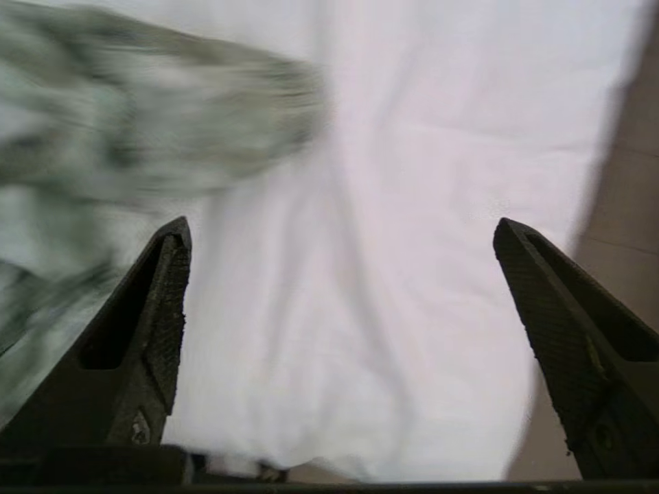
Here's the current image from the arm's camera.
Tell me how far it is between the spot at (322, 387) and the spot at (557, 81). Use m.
About 0.304 m.
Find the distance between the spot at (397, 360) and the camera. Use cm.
The depth is 35.7 cm.
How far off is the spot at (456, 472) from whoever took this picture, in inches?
About 15.0 in from the camera.
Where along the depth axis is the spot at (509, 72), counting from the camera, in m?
0.338 m.
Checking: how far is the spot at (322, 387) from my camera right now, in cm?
36.5 cm or so.
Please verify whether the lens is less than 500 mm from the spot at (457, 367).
yes
